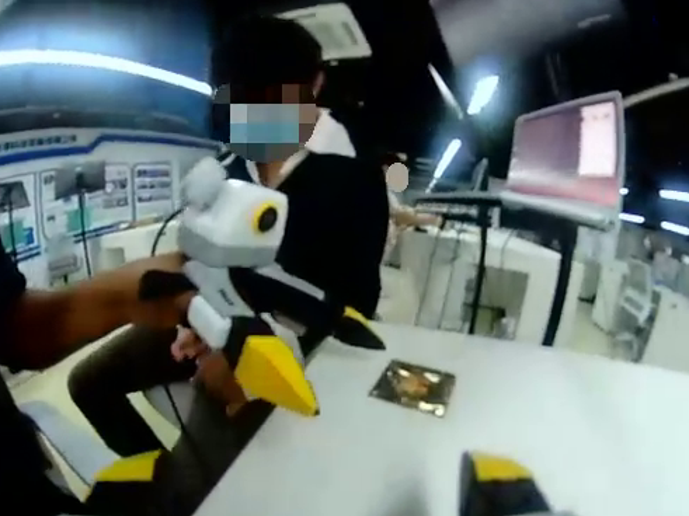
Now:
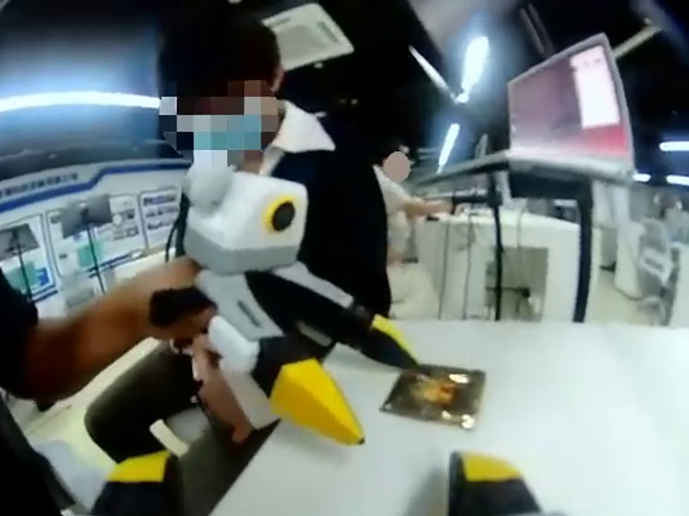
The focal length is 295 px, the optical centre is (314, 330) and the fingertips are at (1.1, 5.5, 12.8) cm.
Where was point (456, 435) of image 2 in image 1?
[430, 422]
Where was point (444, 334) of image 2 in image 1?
[419, 339]
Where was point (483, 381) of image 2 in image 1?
[453, 383]
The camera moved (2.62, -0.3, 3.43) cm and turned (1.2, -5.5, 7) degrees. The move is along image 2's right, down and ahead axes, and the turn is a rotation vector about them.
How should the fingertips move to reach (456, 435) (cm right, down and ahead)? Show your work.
Same point in image 1: (430, 422)
Lens distortion: too large to triangulate
Estimated depth ≈ 14.9 cm
Right of the camera ≈ 8.2 cm
Down from the camera ≈ 6.1 cm
From the fingertips = (right, down, depth) − fingertips = (8.2, 6.1, 14.9) − (1.1, 5.5, 12.8) = (7.1, 0.6, 2.1) cm
Between the fingers? no
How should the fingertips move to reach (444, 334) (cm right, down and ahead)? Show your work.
Same point in image 1: (419, 339)
Lens distortion: too large to triangulate
Estimated depth ≈ 26.7 cm
Right of the camera ≈ 12.5 cm
Down from the camera ≈ 0.4 cm
From the fingertips = (right, down, depth) − fingertips = (12.5, 0.4, 26.7) − (1.1, 5.5, 12.8) = (11.4, -5.1, 13.9) cm
Between the fingers? no
